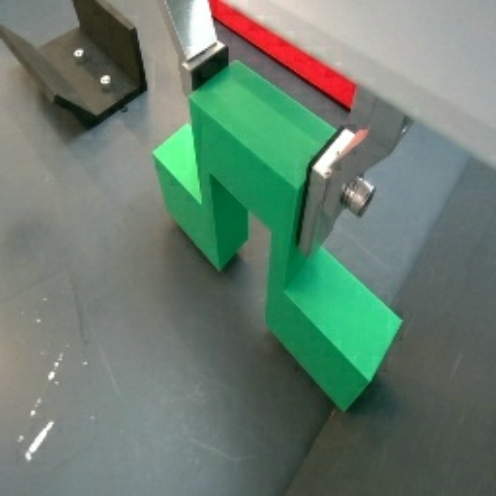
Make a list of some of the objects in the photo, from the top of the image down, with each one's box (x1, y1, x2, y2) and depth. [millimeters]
black metal bracket: [0, 0, 147, 126], 312 mm
red plastic part: [209, 0, 356, 108], 296 mm

